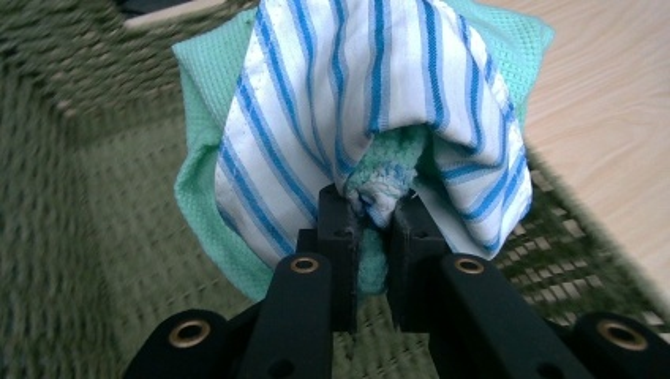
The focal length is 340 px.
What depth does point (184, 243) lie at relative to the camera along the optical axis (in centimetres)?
25.8

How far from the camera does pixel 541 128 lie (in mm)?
323

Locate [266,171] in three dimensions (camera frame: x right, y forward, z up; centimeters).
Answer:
(-2.0, 10.2, 0.5)

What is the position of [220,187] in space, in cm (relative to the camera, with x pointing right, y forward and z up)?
(-3.4, 10.1, 0.1)

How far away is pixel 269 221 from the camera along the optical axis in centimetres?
10.5

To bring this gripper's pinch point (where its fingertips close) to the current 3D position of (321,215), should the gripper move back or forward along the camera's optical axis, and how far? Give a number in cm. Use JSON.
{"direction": "back", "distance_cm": 2.7}

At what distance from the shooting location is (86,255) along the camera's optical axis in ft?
0.79

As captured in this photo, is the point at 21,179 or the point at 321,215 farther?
the point at 21,179

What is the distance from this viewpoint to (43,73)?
0.27 metres

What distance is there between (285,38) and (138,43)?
244mm

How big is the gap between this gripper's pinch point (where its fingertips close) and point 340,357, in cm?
15.6

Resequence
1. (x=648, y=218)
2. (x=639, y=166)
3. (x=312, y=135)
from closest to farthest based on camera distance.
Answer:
(x=312, y=135) → (x=648, y=218) → (x=639, y=166)

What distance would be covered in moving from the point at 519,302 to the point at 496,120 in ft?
0.14

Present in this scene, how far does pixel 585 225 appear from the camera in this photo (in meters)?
0.15

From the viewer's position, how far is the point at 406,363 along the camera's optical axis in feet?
0.75

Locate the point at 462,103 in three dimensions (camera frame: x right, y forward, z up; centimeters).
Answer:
(2.9, 7.8, 2.0)

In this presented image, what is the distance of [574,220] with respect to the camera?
0.16m

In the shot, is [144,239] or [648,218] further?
[648,218]

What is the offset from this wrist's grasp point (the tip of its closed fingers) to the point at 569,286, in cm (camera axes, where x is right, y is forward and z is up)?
(11.4, 6.6, -4.4)

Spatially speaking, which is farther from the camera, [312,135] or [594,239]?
[594,239]

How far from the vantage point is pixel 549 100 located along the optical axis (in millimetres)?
339

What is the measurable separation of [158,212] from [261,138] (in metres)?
0.21

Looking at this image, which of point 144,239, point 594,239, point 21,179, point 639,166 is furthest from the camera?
point 639,166

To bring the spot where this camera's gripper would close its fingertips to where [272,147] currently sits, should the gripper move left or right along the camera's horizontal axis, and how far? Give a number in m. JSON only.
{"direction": "left", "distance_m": 0.028}

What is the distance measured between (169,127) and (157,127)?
11 mm

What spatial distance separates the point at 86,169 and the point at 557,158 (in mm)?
409
